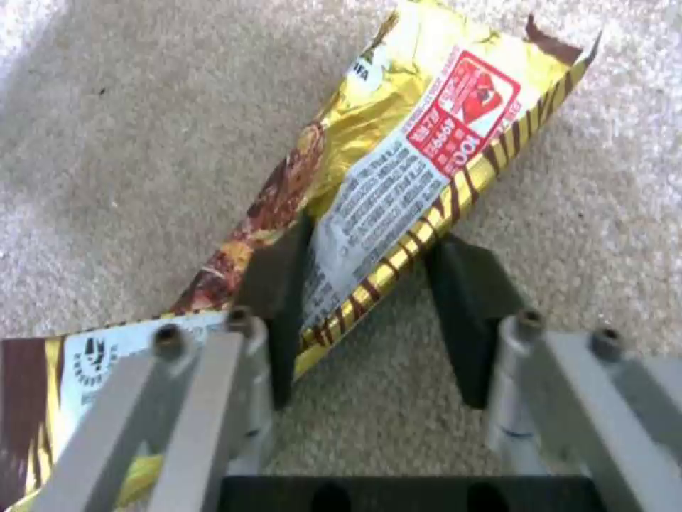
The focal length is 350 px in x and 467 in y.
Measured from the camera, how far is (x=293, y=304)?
0.101 metres

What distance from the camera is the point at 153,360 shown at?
0.077 metres

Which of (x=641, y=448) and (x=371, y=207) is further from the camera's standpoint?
(x=371, y=207)

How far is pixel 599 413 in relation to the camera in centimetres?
6.1

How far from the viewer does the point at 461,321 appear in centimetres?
9.6

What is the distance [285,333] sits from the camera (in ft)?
0.306

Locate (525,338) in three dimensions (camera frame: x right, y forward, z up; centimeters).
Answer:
(4.4, 8.2, -1.5)

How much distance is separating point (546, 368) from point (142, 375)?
3.41 inches

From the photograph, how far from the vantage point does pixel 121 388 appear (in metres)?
0.070

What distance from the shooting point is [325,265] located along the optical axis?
0.136 metres

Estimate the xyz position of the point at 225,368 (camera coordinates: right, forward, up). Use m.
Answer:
(-0.025, 0.072, -0.018)

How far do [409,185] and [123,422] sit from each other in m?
0.103

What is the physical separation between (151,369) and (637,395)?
10.2cm

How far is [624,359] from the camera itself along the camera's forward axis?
0.073 m

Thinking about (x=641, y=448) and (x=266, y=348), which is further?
(x=266, y=348)

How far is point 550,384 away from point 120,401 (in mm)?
88

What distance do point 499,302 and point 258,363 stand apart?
0.207ft

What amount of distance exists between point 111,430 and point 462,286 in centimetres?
8.6

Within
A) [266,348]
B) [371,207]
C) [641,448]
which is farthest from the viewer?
[371,207]

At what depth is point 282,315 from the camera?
0.091 meters

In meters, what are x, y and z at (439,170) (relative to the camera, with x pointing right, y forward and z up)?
(0.036, 0.129, 0.024)

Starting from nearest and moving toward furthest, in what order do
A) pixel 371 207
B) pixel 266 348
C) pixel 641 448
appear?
1. pixel 641 448
2. pixel 266 348
3. pixel 371 207
